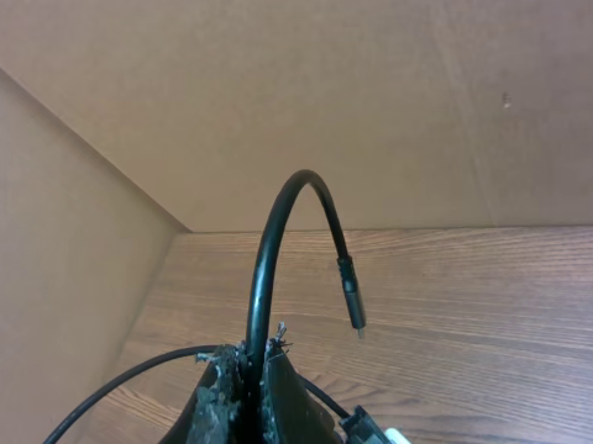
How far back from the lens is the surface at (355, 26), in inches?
15.2 inches
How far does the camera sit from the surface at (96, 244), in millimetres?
841 millimetres
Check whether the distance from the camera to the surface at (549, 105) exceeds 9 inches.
Yes
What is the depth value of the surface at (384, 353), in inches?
22.7 inches
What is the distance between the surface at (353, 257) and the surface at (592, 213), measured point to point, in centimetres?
32.5 centimetres
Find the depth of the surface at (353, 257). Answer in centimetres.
69.5 centimetres
